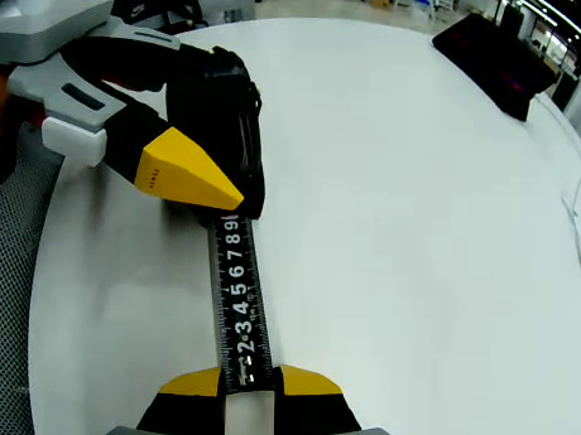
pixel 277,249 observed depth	16 cm
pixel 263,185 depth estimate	15 cm
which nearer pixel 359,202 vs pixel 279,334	pixel 279,334
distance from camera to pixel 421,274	15 cm
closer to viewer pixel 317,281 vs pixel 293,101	pixel 317,281
